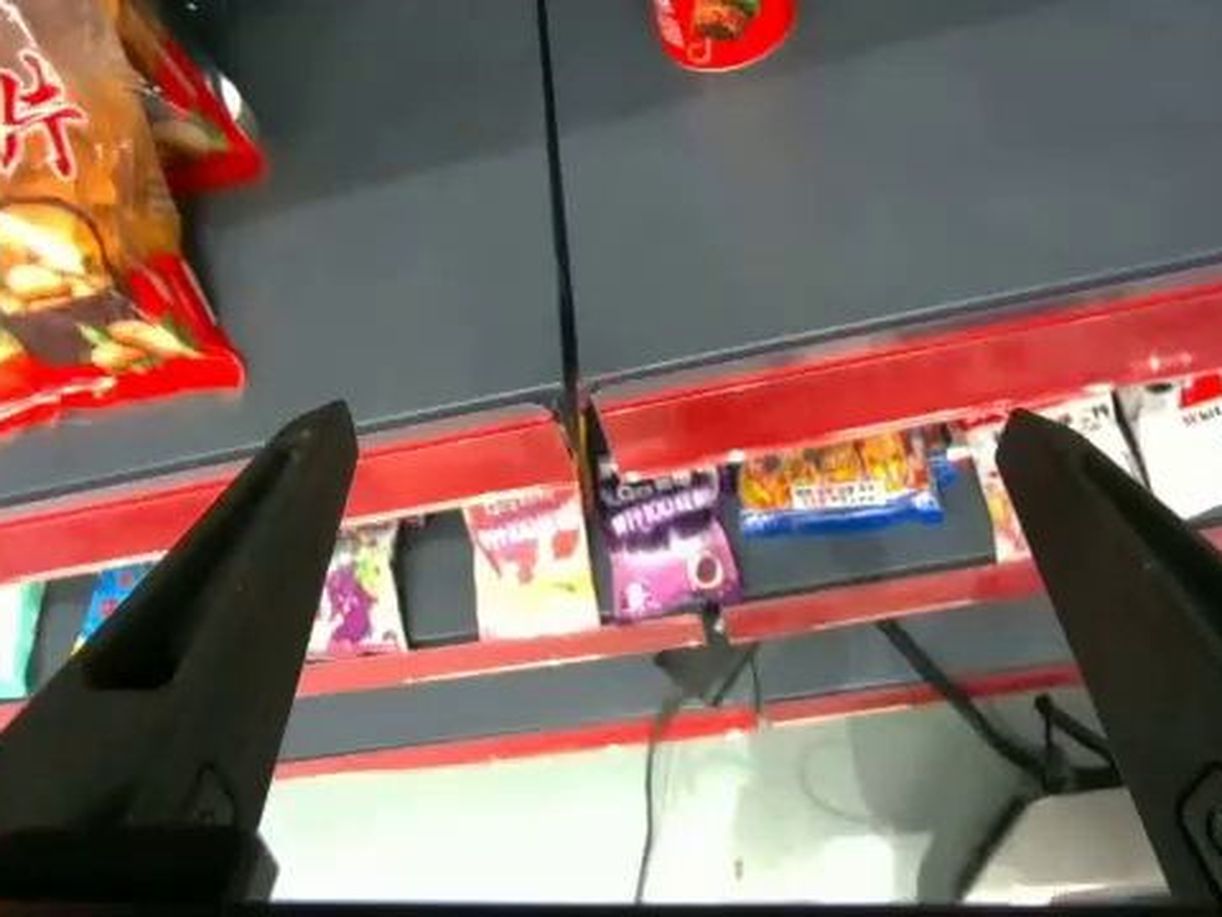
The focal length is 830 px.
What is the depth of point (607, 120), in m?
0.383
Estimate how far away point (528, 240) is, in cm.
36.8
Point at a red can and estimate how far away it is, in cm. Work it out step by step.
Pixel: (731, 47)
Edges: (660, 35), (785, 35)
Span in the image = 785 - 660 = 125 px
Actual span: about 5.6 cm
Distance from the camera = focal length * actual span / span in the image = 830 * 5.6 / 125 = 37.2 cm
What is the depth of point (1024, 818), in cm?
101.2
